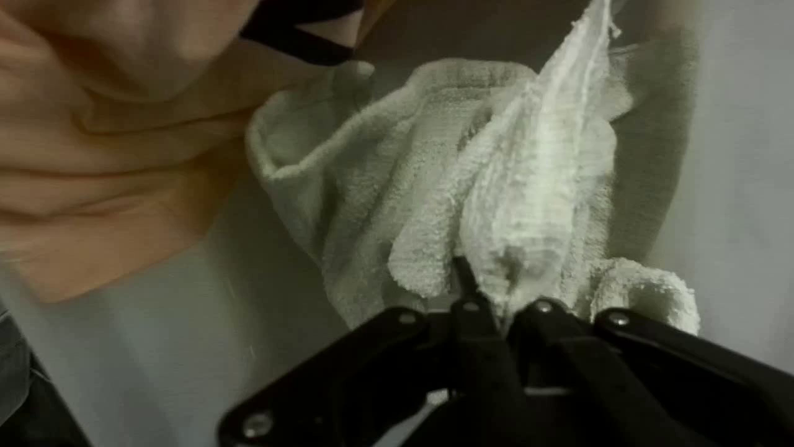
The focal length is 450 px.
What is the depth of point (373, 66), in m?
0.192
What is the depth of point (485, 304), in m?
0.131
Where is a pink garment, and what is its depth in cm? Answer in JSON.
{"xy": [136, 82], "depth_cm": 13.1}
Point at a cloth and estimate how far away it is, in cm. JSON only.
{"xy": [365, 166], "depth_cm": 18.2}
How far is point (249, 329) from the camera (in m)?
0.261
